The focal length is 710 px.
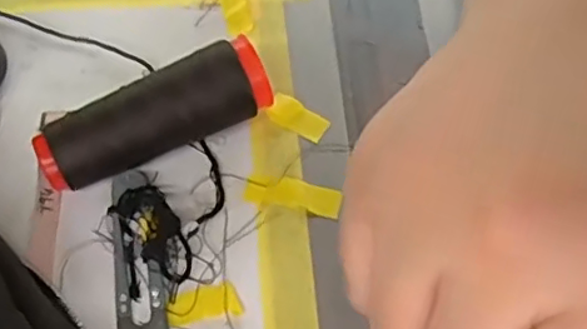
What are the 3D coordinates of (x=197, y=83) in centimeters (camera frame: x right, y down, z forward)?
(-4.6, -3.9, 33.4)

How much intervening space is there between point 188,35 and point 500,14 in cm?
26.3

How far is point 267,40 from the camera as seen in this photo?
1.277ft

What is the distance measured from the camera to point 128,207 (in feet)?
1.100

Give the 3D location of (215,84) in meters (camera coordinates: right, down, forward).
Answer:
(-0.037, -0.038, 0.334)

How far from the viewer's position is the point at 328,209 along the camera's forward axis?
0.341 meters

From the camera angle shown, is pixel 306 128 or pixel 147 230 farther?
pixel 306 128

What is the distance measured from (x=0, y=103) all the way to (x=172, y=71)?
0.340 feet

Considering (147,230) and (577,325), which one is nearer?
(577,325)

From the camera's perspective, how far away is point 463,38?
0.164m

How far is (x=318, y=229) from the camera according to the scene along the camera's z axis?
0.340 metres

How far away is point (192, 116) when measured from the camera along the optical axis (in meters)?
0.334

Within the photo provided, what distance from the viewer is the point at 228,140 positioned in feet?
1.189

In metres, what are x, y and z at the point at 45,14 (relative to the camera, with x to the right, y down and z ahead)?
(-0.141, -0.085, 0.397)

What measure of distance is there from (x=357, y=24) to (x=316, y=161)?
9.3 cm

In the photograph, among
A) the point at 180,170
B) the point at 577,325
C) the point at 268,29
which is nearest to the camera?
the point at 577,325

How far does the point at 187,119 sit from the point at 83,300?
96mm

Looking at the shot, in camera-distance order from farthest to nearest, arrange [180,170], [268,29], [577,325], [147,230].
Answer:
[268,29] → [180,170] → [147,230] → [577,325]

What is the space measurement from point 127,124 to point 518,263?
240 mm

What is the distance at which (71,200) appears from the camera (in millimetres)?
340

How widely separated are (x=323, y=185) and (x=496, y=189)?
22.3 cm

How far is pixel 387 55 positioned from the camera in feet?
1.274

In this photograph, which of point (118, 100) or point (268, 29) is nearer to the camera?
point (118, 100)
